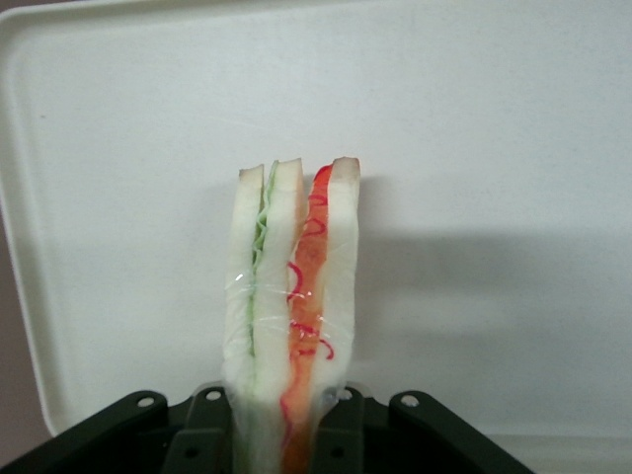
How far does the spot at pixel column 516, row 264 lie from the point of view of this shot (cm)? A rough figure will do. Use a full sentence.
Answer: The distance from the camera to the spot at pixel column 516, row 264 comes out to 20 cm.
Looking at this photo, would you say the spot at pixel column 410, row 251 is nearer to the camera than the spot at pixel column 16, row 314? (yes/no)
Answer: Yes.
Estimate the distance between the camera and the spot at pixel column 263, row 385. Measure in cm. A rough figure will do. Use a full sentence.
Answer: The camera is separated from the spot at pixel column 263, row 385 by 11 cm.
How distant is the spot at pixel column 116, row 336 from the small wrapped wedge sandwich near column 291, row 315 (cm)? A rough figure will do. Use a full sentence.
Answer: The actual distance between the small wrapped wedge sandwich near column 291, row 315 and the spot at pixel column 116, row 336 is close to 17 cm.
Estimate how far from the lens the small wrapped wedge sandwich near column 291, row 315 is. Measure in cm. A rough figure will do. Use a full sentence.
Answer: The camera is separated from the small wrapped wedge sandwich near column 291, row 315 by 13 cm.
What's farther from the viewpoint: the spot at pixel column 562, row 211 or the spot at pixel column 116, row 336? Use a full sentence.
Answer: Comparing how far the spot at pixel column 562, row 211 and the spot at pixel column 116, row 336 are from the camera, the farther is the spot at pixel column 116, row 336.
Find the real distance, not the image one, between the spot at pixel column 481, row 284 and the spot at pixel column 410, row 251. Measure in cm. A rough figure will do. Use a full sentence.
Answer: Measured in 3D, the distance from the spot at pixel column 481, row 284 to the spot at pixel column 410, row 251 is 4 cm.
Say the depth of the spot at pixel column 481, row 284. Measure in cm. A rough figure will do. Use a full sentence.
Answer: The distance from the camera to the spot at pixel column 481, row 284 comes out to 21 cm.
